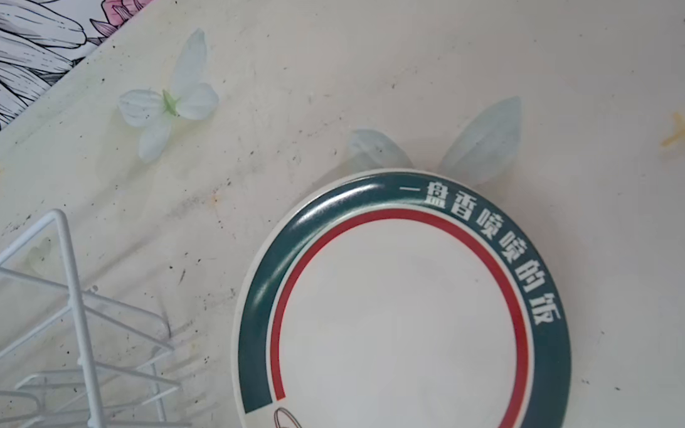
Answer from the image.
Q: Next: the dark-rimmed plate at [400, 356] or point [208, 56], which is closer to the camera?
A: dark-rimmed plate at [400, 356]
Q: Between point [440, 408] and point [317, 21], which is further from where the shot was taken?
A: point [317, 21]
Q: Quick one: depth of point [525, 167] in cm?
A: 23.5
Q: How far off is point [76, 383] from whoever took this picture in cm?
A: 32.6
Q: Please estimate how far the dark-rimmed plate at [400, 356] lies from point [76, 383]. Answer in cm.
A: 27.7
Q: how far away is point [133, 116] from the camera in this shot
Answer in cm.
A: 37.9
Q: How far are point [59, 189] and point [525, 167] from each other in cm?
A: 40.6
